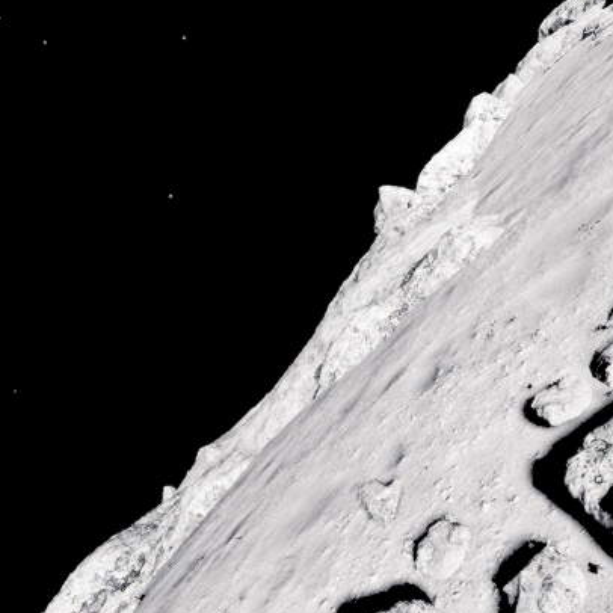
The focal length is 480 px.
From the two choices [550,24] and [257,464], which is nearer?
[257,464]

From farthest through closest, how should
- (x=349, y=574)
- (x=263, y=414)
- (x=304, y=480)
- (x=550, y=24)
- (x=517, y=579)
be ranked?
1. (x=550, y=24)
2. (x=263, y=414)
3. (x=304, y=480)
4. (x=349, y=574)
5. (x=517, y=579)

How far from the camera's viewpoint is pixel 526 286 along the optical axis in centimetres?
665

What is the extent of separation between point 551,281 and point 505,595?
4225 millimetres

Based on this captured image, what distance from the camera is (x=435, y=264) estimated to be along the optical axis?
33.7 ft

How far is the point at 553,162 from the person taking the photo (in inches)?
420

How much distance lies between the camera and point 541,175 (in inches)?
415

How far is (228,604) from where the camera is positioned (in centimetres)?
621

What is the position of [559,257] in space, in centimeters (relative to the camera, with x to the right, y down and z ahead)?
(358, -69, 659)

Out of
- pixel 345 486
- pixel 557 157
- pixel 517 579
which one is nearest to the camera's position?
pixel 517 579

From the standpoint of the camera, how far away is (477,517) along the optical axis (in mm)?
4019

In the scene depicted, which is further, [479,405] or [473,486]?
[479,405]

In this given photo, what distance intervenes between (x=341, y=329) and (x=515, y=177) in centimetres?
605

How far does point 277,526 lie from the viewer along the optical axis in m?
6.84

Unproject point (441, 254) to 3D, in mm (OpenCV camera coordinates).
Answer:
(2955, -1122, 10283)

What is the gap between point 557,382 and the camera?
4606 millimetres

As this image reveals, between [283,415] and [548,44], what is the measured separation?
1819 inches

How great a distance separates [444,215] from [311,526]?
1140cm

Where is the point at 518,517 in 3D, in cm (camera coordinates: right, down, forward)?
(170, 168, 371)

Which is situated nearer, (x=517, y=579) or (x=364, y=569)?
(x=517, y=579)

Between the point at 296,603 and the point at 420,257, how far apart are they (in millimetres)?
9219

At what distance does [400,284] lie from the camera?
11349 mm

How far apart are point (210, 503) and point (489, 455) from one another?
31.5 feet
